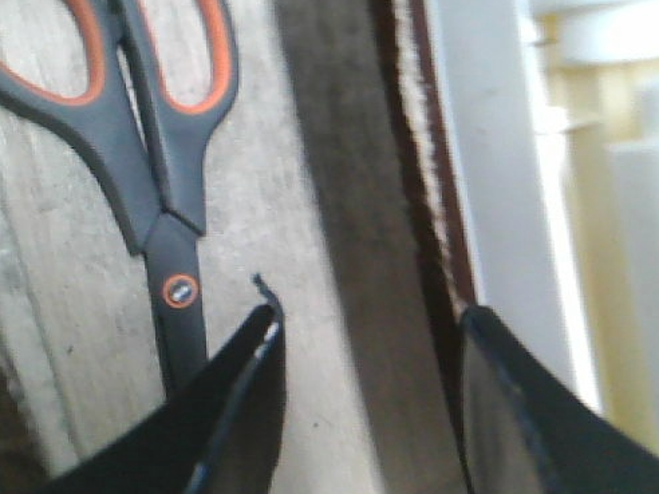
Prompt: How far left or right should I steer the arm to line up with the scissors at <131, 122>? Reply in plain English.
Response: It comes to 7.9 centimetres to the left.

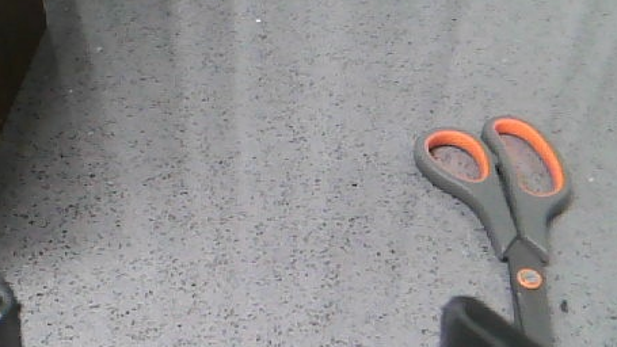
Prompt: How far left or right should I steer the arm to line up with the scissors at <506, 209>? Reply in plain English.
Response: It comes to 13.8 centimetres to the right.

